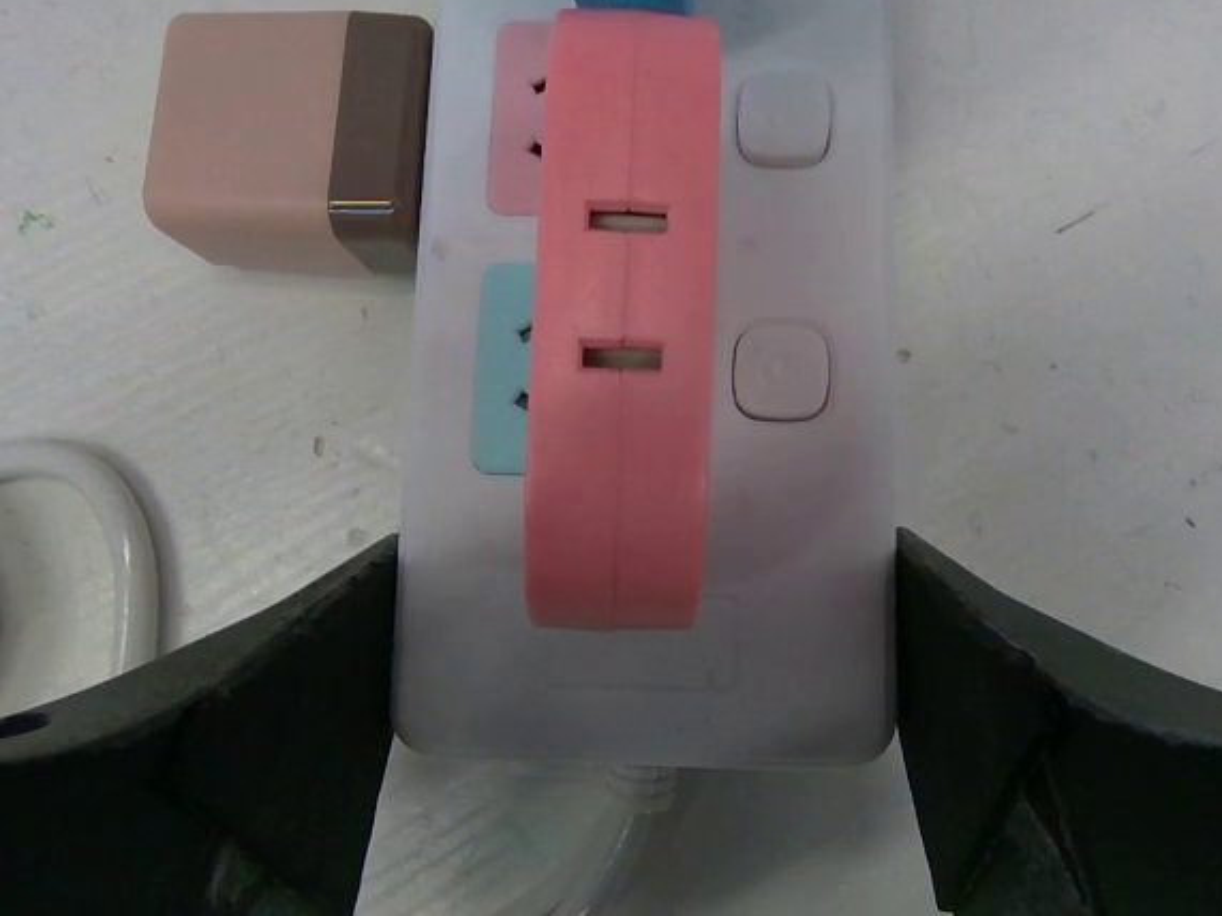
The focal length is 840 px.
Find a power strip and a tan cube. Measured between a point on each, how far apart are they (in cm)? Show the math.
Power strip: pixel (782, 670), depth ≈ 12.4 cm
Tan cube: pixel (292, 114), depth ≈ 13.6 cm
Difference across the image ≈ 11.8 cm
Depth difference = 13.6 − 12.4 = 1.2 cm
Straight-line distance = √(difference across the image² + depth difference²) = √(11.8² + 1.2²) = 11.9 cm
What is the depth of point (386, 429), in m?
0.157
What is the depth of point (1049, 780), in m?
0.080
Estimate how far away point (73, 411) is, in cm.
15.4
